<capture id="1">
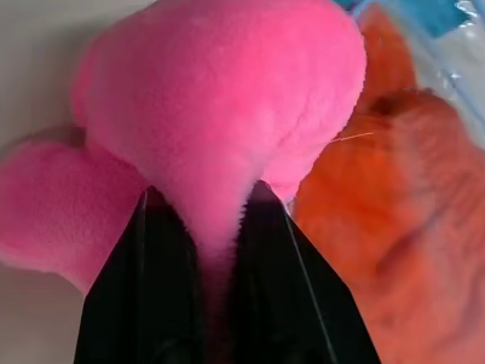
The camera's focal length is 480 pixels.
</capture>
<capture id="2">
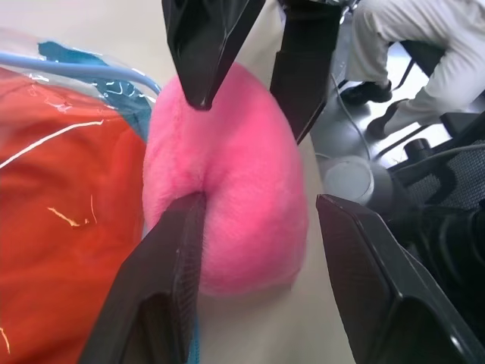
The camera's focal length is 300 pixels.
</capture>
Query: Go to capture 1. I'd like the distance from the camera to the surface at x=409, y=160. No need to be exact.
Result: 0.20m.
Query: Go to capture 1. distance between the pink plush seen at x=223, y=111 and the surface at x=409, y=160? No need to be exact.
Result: 0.15m.
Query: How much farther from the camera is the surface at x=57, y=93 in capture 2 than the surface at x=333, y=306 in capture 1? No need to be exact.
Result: 0.07m.
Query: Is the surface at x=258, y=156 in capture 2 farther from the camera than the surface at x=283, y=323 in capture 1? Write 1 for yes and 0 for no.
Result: 1
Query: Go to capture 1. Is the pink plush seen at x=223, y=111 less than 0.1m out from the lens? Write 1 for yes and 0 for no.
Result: 1
